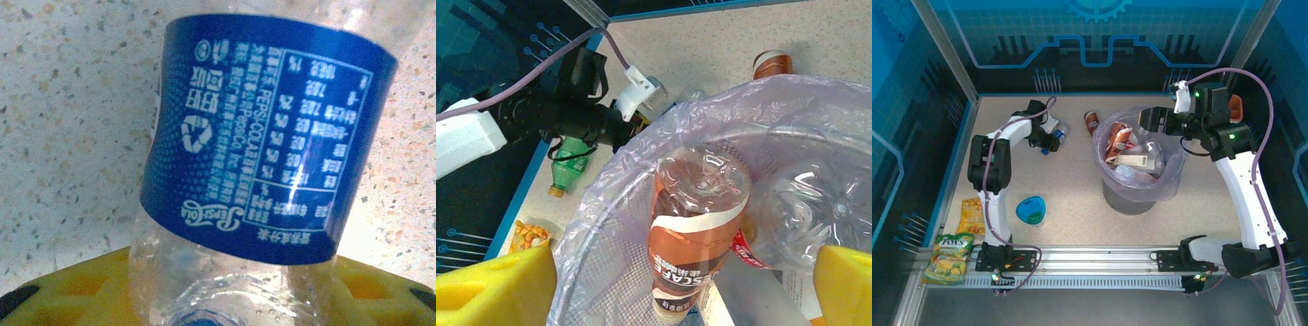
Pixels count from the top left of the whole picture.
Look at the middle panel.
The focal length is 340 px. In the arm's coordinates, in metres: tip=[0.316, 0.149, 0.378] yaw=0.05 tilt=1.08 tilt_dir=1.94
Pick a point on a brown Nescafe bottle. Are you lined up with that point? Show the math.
Brown Nescafe bottle: pixel (695, 230)
Spot straight below the gripper: (855, 314)
Gap right in the image ≈ -0.038 m
Gap up in the image ≈ 0.033 m
Image right, in the arm's axes = (cos(yaw), sin(yaw)) = (cos(0.05), sin(0.05)) = (0.999, 0.050)
Image up, in the arm's axes = (-sin(yaw), cos(yaw)) = (-0.050, 0.999)
Move = gap right × image right + gap up × image up = -0.038 × (0.999, 0.050) + 0.033 × (-0.050, 0.999) = (-0.040, 0.031) m
New position = tip + move = (0.316, 0.149) + (-0.040, 0.031) = (0.276, 0.180) m
Distance to move = √((-0.040)² + 0.031²) = 0.051 m
Lined up (within 0.02 m)? 0.051 ≥ 0.02, so no
